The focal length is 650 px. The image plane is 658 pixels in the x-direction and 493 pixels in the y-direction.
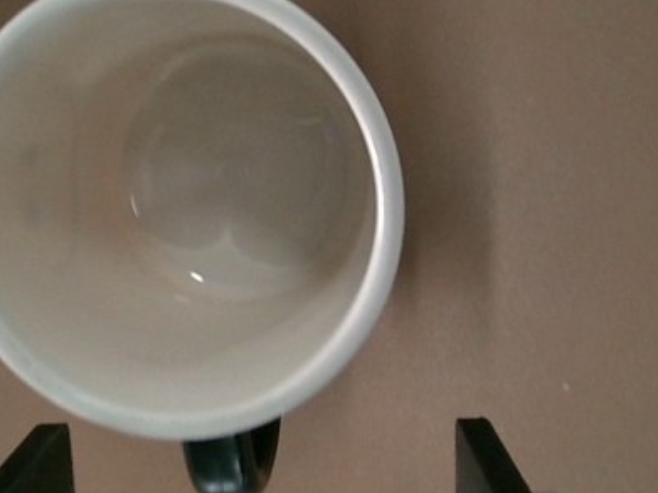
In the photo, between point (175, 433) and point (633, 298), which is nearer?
point (175, 433)

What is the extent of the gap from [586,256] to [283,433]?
0.383 feet

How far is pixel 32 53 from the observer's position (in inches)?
5.57

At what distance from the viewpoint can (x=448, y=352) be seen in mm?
220

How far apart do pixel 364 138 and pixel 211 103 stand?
0.167 ft

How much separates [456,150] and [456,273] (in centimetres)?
4.0

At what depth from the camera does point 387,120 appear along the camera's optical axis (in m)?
0.206

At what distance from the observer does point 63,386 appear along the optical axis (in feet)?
0.436

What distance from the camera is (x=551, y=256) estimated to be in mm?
212

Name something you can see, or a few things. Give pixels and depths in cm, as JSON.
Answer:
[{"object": "white mug", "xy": [170, 201], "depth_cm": 21.3}]

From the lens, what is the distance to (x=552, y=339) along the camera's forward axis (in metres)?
0.218

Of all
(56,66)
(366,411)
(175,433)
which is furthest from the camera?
(366,411)

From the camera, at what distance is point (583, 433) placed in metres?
0.224

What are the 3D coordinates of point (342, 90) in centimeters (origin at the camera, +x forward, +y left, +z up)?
(18.8, -0.4, 4.6)

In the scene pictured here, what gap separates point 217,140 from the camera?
209 millimetres

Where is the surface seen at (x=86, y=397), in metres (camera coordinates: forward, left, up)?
(0.133, 0.049, -0.030)

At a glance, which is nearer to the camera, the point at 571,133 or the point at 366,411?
the point at 571,133

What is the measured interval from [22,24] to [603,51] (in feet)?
0.539
